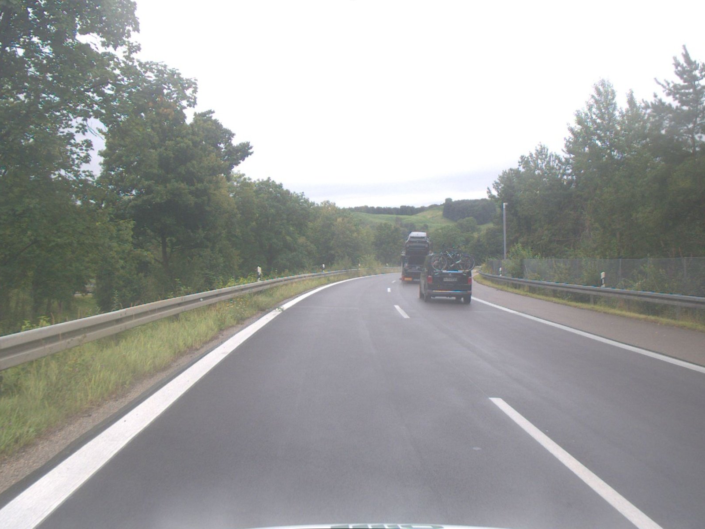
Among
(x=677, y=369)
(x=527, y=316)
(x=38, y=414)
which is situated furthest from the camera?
(x=527, y=316)

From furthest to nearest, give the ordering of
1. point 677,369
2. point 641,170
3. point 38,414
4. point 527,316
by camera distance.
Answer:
point 641,170 > point 527,316 > point 677,369 > point 38,414

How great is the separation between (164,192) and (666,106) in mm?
20620

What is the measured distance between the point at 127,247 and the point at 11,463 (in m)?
13.7

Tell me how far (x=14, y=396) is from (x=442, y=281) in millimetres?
21728

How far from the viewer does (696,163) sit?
2706 cm

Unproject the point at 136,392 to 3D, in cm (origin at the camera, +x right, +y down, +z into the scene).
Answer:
(-251, 142, 826)

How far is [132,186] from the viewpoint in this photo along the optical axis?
27.7 meters

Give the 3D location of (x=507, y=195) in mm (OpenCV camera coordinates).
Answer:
(15184, -6440, 69711)

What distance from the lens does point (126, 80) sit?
16357 mm

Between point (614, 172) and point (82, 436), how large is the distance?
110 feet

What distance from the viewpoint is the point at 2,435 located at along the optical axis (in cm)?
549

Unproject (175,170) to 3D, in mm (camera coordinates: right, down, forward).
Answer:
(-7267, -3668, 29087)

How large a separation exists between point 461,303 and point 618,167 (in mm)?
13199

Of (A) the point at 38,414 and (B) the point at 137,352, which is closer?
(A) the point at 38,414

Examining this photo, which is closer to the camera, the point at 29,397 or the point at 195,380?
the point at 29,397

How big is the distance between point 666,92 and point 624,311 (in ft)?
33.5

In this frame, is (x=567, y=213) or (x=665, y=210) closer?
(x=665, y=210)

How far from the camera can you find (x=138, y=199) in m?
28.9

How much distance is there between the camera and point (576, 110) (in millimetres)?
36662

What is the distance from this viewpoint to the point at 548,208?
2263 inches

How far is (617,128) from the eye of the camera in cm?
3560

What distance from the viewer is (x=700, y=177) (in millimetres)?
28289
